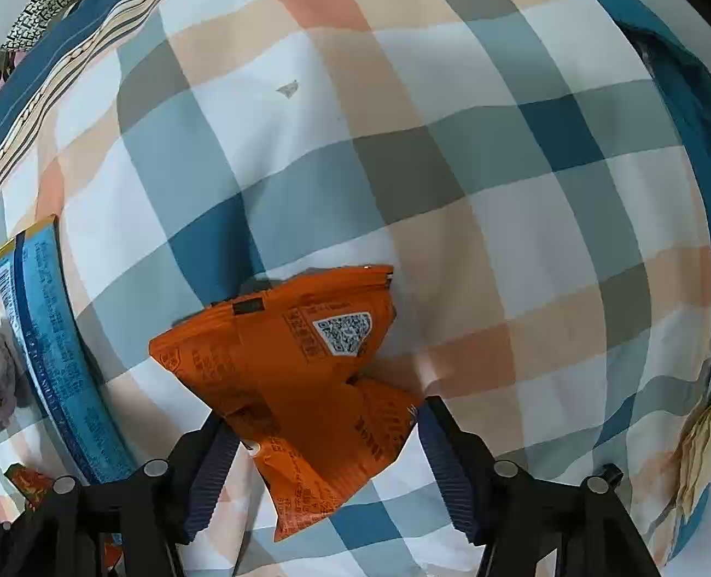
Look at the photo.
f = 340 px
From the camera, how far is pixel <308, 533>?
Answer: About 12.3 cm.
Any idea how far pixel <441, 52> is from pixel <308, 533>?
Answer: About 20.3 cm.
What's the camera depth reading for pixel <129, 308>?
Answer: About 9.4 cm.
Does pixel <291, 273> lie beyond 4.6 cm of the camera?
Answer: Yes.
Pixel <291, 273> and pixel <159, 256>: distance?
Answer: About 4.2 cm.
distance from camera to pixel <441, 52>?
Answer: About 9.4 cm.
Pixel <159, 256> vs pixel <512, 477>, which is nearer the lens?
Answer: Pixel <512, 477>.
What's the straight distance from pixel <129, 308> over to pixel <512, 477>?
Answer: About 12.5 cm.
